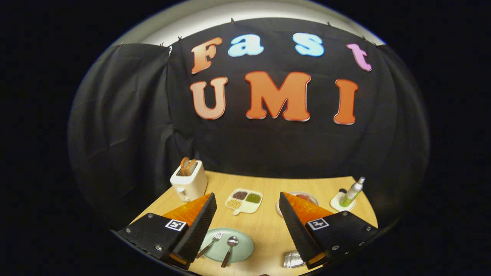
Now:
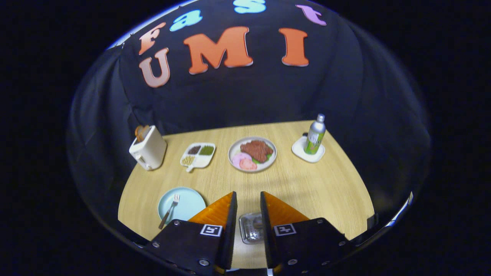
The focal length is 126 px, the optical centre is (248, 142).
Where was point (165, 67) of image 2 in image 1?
[220, 100]
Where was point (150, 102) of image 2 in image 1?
[195, 132]
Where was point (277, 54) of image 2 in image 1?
[331, 110]
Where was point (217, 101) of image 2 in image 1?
[268, 149]
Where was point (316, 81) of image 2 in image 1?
[356, 138]
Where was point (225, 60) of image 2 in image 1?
[284, 111]
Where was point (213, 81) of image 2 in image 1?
[267, 129]
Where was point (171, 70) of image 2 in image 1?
[226, 105]
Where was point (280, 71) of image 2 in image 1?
[330, 129]
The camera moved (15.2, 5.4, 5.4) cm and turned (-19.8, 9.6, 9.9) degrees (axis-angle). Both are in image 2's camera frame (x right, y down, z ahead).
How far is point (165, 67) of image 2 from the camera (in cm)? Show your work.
Same point in image 1: (220, 100)
Lens distortion: too large to triangulate
Depth by eye ≈ 47.2 cm
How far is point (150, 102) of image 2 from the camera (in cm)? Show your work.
Same point in image 1: (195, 132)
Lens distortion: too large to triangulate
Depth by eye ≈ 64.6 cm
